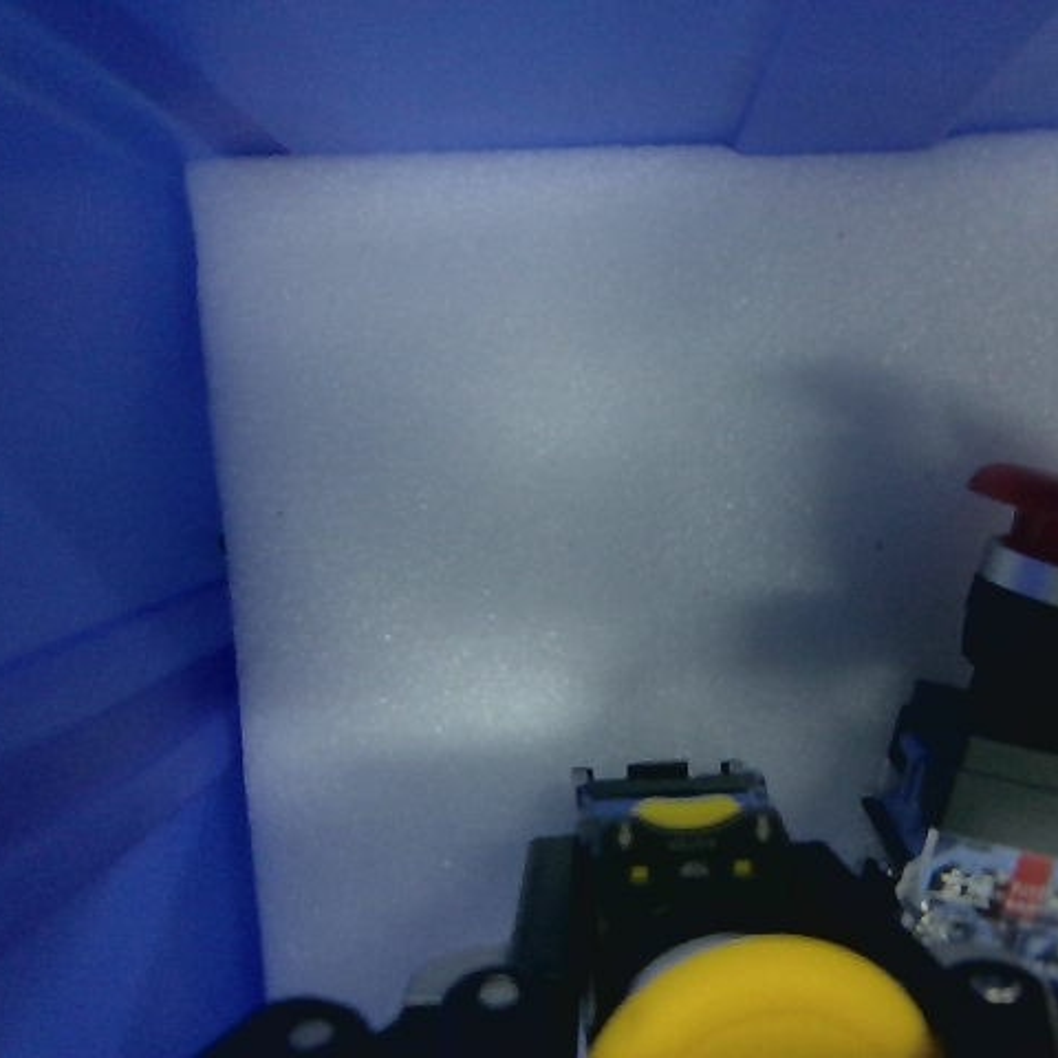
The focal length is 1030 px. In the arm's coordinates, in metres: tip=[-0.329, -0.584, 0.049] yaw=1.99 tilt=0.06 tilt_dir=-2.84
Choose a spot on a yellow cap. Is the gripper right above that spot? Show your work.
Yellow cap: at (787, 997)
Going straight down, the gripper lands at: (675, 852)
Gap right in the picture: about 0.006 m
Gap up in the picture: about 0.014 m (measured parallel to the ground, though from here the point appears below the landing spot)
Picture right, in the arm's axes = (cos(yaw), sin(yaw)) = (cos(1.99), sin(1.99)) = (-0.407, 0.913)
Picture up, in the arm's axes = (-sin(yaw), cos(yaw)) = (-0.913, -0.407)
Move = gap right * picture right + gap up * picture up = 0.006 * (-0.407, 0.913) + 0.014 * (-0.913, -0.407) = (-0.015, 0.000) m
New position = tip + move = (-0.329, -0.584) + (-0.015, 0.000) = (-0.344, -0.584) m
Distance to move = sqrt((-0.015)^2 + 0.000^2) = 0.015 m
Lined up (within 0.02 m)? 0.015 < 0.02, so yes
